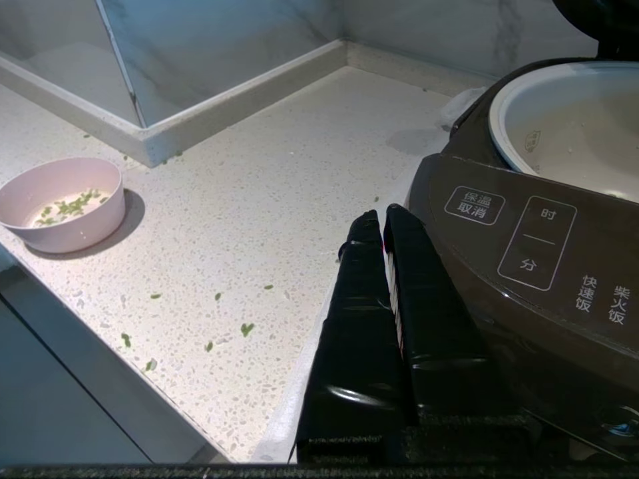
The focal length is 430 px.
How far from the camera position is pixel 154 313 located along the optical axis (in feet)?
1.276

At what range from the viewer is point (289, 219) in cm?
46.8

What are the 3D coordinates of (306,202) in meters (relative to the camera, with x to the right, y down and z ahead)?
(-0.014, -0.041, 0.487)

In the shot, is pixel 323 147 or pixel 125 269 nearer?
pixel 125 269

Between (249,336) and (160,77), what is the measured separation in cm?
34.4

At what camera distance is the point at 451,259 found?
162 mm

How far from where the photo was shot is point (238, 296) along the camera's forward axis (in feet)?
1.295

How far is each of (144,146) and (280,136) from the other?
0.171 metres

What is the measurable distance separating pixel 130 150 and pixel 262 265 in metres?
0.265

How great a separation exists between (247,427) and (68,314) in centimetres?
22.1

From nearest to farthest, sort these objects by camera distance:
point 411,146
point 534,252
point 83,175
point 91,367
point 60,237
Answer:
point 534,252, point 60,237, point 83,175, point 411,146, point 91,367

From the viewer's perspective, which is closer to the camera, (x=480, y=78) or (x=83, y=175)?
(x=83, y=175)

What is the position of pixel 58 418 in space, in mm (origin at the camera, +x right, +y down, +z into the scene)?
(-372, 257, 640)

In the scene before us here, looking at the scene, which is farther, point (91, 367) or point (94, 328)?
point (91, 367)

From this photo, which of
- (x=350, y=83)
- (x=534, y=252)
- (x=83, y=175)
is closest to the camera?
(x=534, y=252)

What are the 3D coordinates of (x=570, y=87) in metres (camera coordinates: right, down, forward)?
(0.203, -0.123, 0.330)

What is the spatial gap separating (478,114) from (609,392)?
0.216 m

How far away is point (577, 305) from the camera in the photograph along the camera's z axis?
0.463 feet

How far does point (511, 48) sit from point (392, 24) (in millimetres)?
204

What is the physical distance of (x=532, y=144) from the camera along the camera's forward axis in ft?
1.142

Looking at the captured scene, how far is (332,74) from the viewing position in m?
0.739

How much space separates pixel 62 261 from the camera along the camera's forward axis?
443 millimetres

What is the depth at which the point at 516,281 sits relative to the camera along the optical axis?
15.0 cm
